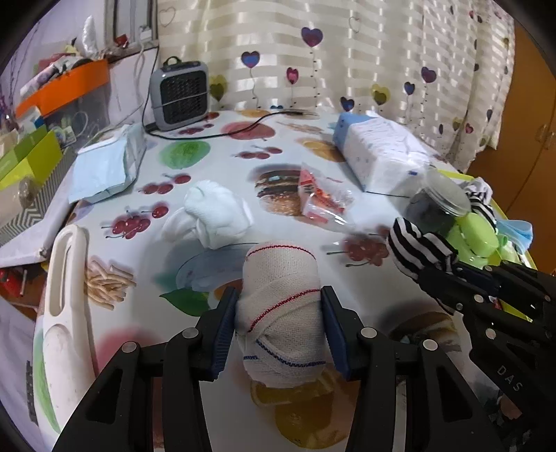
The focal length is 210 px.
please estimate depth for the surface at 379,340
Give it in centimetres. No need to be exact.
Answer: 7
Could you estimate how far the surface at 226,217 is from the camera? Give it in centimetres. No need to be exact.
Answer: 16
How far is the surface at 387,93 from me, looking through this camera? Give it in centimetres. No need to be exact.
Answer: 51
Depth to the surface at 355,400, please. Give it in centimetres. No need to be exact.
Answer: 11
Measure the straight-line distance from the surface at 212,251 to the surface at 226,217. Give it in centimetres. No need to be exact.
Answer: 4
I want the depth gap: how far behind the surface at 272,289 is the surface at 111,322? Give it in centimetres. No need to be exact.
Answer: 2
